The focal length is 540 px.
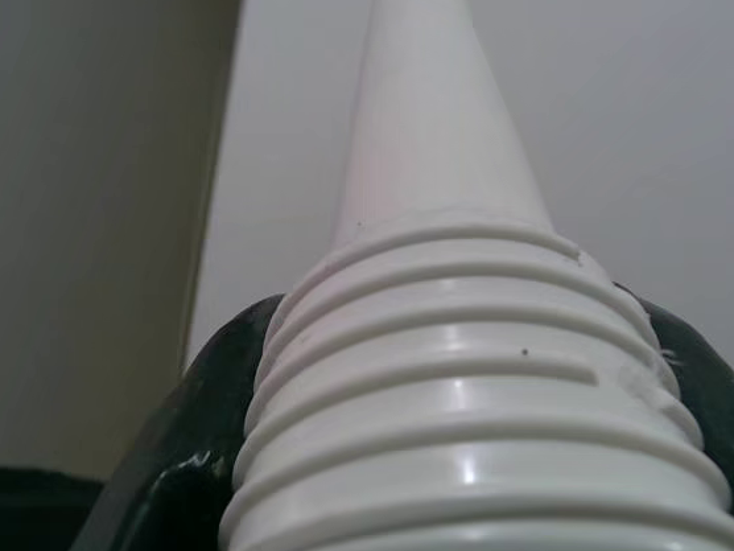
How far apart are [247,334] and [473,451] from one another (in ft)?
0.119

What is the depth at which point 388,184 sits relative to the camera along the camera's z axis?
0.074 m

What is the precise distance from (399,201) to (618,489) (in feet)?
0.136

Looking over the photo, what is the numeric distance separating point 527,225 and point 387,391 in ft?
0.083

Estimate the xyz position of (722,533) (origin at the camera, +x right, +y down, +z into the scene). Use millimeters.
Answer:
(36, 26, 53)

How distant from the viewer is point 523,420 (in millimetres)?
53

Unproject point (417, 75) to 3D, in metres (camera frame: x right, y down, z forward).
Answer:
(0.009, -0.034, 0.090)

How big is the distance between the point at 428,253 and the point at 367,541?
1.15 inches

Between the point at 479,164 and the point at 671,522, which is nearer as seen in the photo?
the point at 671,522

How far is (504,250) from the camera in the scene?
6.0cm

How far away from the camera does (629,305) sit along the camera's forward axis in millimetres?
64

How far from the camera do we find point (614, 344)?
60 mm

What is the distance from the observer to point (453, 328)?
0.184ft

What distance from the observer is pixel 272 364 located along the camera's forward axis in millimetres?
66

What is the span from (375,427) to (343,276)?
0.017m

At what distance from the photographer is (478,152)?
0.249 feet

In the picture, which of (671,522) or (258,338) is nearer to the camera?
(671,522)

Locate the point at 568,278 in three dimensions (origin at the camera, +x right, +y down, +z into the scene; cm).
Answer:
(2.3, 0.0, 6.0)

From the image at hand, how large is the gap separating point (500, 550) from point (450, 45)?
0.274ft

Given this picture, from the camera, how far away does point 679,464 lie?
56 millimetres
